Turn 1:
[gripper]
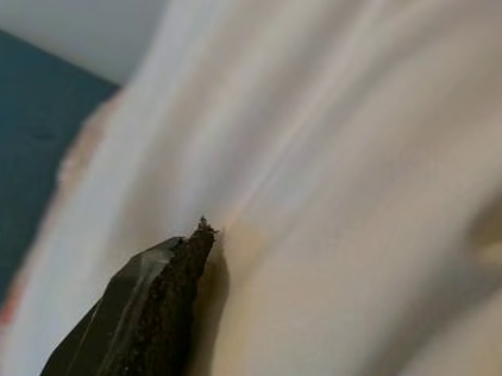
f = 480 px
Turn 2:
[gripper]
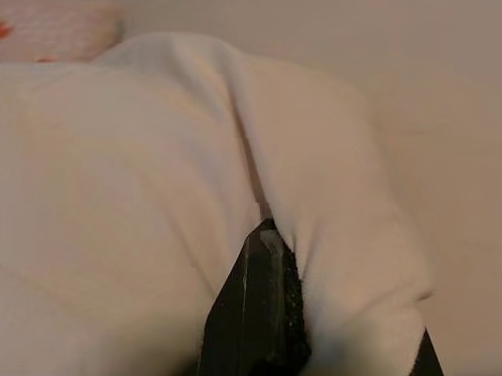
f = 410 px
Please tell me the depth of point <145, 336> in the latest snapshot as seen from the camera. Estimated at 7.6 cm.
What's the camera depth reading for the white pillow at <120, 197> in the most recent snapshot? Maybe 10.2 cm.
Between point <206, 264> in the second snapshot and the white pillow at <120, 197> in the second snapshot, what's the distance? About 2.9 cm.
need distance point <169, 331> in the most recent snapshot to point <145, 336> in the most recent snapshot Around 0.4 cm.
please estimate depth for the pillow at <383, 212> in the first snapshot The pillow at <383, 212> in the first snapshot sits about 7.8 cm away.
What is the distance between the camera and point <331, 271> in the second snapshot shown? About 7.0 cm from the camera.
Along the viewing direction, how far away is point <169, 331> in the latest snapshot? 7.7 cm or so.
